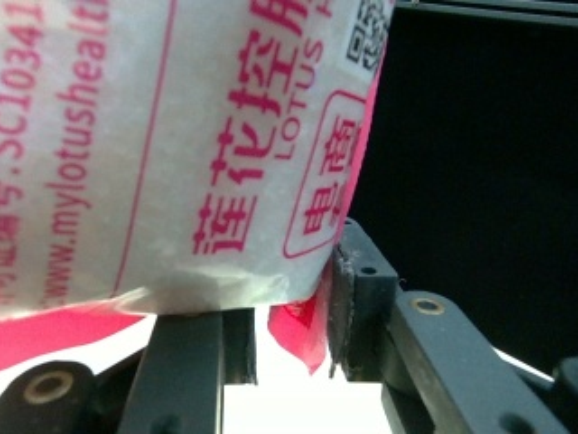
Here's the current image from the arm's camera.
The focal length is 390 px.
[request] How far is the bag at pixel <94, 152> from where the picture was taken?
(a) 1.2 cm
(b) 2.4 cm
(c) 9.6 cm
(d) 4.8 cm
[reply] d
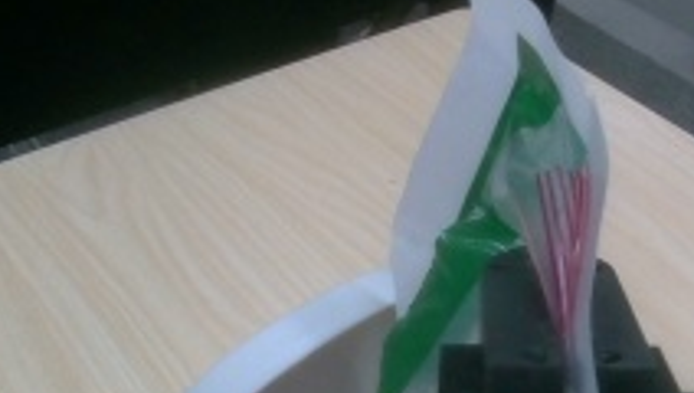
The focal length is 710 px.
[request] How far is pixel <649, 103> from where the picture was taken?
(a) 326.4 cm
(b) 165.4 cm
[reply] b
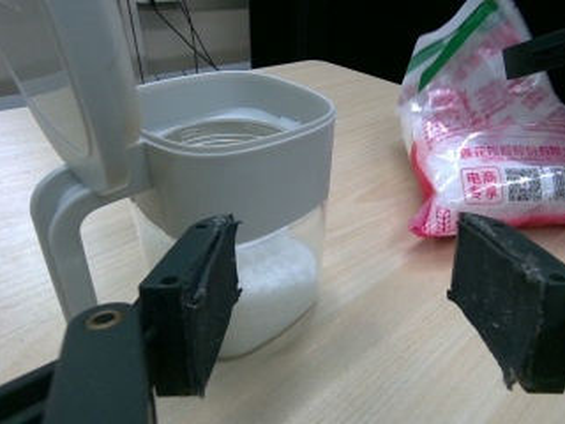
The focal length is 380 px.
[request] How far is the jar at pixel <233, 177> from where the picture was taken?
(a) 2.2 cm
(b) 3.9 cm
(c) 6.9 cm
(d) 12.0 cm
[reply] d
